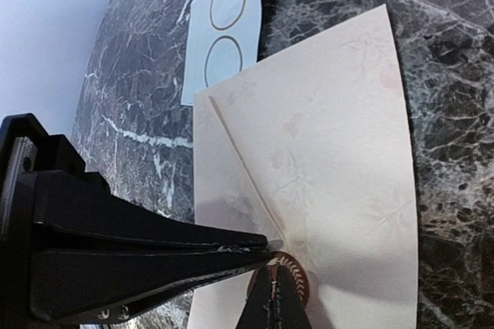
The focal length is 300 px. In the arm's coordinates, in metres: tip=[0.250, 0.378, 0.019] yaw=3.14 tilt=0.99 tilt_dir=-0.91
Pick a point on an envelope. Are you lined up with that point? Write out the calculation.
Envelope: at (333, 160)
Going straight down, the gripper lands at: (290, 273)
Offset right in the image ≈ 0.020 m
Offset up in the image ≈ 0.040 m
Image right, in the arm's axes = (cos(yaw), sin(yaw)) = (cos(3.14), sin(3.14)) = (-1.000, 0.002)
Image up, in the arm's axes = (-sin(yaw), cos(yaw)) = (-0.002, -1.000)
Move = offset right × image right + offset up × image up = 0.020 × (-1.000, 0.002) + 0.040 × (-0.002, -1.000) = (-0.020, -0.040) m
New position = tip + move = (0.250, 0.378) + (-0.020, -0.040) = (0.230, 0.338) m
Length of the move = √((-0.020)² + (-0.040)²) = 0.045 m
Lined up (within 0.02 m)? 0.045 ≥ 0.02, so no
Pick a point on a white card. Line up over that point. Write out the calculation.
White card: at (230, 11)
Going straight down, the gripper lands at: (290, 273)
Offset right in the image ≈ -0.028 m
Offset up in the image ≈ 0.119 m
Image right, in the arm's axes = (cos(yaw), sin(yaw)) = (cos(3.14), sin(3.14)) = (-1.000, 0.002)
Image up, in the arm's axes = (-sin(yaw), cos(yaw)) = (-0.002, -1.000)
Move = offset right × image right + offset up × image up = -0.028 × (-1.000, 0.002) + 0.119 × (-0.002, -1.000) = (0.028, -0.119) m
New position = tip + move = (0.250, 0.378) + (0.028, -0.119) = (0.278, 0.259) m
Length of the move = √(0.028² + (-0.119)²) = 0.122 m
Lined up before the move (within 0.02 m)? 0.122 ≥ 0.02, so no
